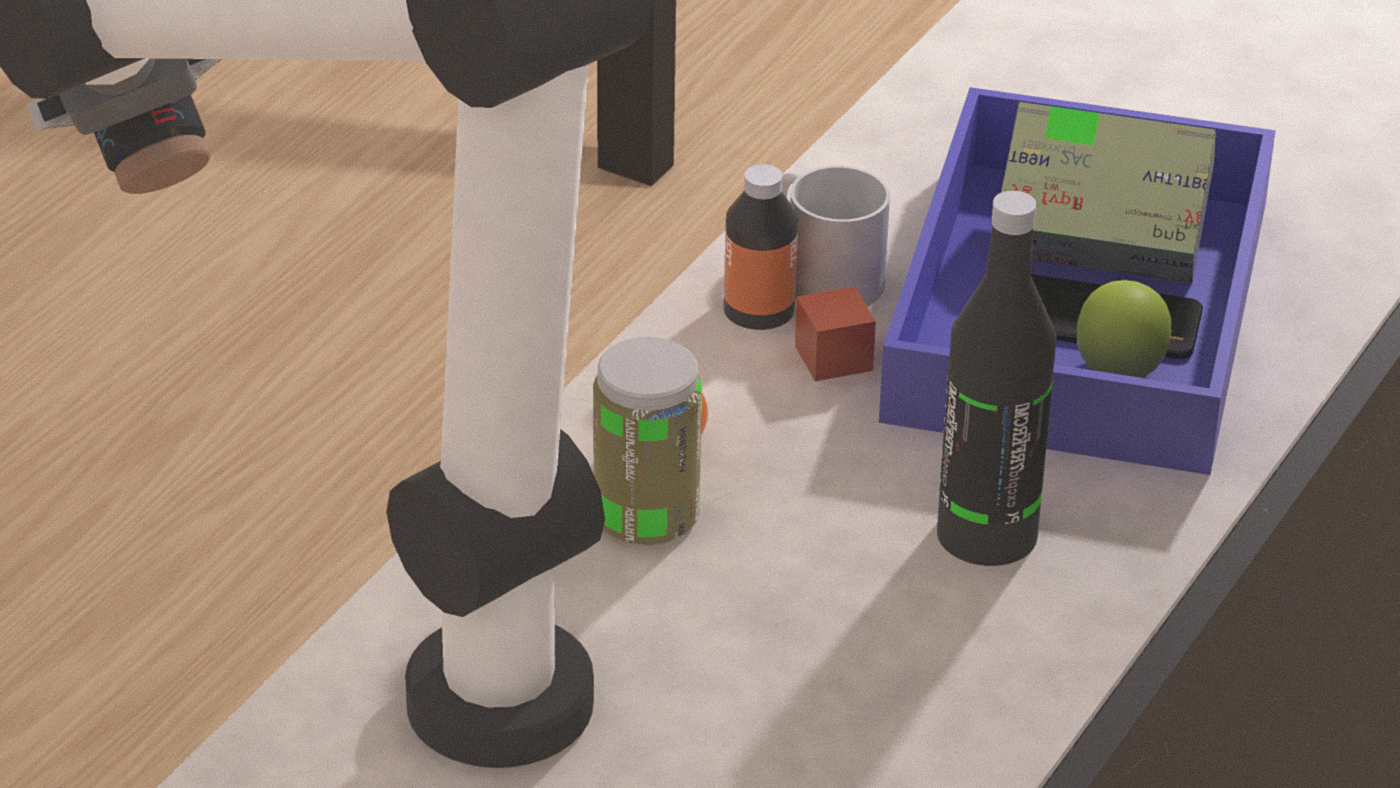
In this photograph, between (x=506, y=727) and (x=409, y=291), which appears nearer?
(x=506, y=727)

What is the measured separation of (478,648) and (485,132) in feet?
1.44

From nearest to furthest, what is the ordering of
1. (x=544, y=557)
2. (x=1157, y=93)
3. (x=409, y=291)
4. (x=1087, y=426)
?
(x=544, y=557)
(x=1087, y=426)
(x=1157, y=93)
(x=409, y=291)

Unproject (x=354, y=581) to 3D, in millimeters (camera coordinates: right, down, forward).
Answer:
(-373, 202, 3917)

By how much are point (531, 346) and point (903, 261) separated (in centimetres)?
75.2

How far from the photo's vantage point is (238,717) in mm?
2553

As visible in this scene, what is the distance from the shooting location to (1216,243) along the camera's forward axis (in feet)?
9.94

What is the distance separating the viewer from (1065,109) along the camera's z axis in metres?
2.98

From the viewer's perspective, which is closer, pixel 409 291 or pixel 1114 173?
pixel 1114 173

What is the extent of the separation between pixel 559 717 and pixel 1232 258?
0.81 m

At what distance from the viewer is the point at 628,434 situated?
2642mm

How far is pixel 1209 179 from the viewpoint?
298.9cm

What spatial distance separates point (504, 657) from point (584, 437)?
0.36 metres

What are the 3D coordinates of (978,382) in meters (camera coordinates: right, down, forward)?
(0.200, -0.008, 2.599)

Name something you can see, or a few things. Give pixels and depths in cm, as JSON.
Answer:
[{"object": "bottle", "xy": [998, 402], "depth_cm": 260.4}, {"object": "jar", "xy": [648, 439], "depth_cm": 264.2}]

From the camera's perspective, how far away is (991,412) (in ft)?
8.56

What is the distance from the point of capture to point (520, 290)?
2.28 metres

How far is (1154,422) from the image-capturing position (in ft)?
9.09
